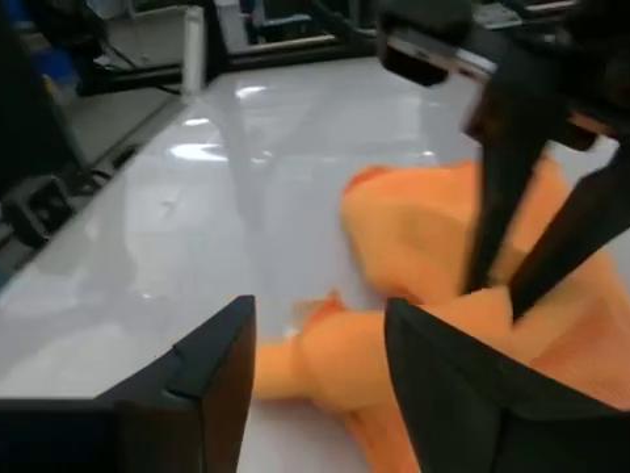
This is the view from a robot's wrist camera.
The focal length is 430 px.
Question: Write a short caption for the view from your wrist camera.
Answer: Robot grippers handling orange cloth

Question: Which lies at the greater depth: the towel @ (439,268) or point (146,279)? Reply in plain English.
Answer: Comparing point (146,279) and the towel @ (439,268), the more distant object is point (146,279).

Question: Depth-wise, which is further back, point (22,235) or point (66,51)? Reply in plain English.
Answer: Of point (22,235) and point (66,51), the one with the larger depth is point (66,51).

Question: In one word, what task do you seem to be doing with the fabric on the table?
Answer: Folding

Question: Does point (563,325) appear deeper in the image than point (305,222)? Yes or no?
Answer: No

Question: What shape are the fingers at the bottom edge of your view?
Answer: They are angular and blocky, with slanted sides leading up to blunt tips.

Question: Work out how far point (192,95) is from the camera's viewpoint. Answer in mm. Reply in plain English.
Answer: The depth at point (192,95) is 614 mm.

